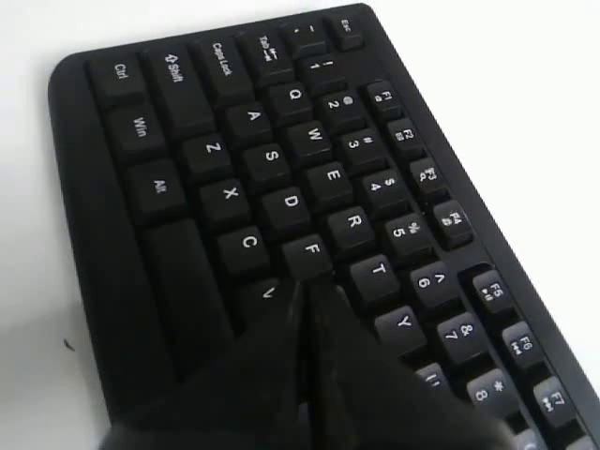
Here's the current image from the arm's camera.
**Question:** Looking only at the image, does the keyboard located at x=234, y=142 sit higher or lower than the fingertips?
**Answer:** Higher

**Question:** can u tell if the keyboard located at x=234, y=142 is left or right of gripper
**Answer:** Left

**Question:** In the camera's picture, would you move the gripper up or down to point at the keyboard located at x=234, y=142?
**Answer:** Up

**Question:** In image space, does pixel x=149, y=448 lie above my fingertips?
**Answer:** No

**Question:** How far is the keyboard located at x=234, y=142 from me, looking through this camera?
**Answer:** 16.8 cm

